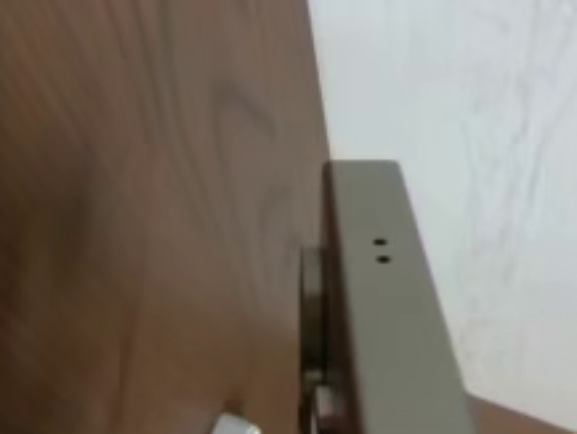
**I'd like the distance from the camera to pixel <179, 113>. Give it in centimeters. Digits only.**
42.0

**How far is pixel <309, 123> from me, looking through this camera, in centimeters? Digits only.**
62.1

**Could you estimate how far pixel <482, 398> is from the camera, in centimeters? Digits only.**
107.1

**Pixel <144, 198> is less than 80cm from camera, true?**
yes

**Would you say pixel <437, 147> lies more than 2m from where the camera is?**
no

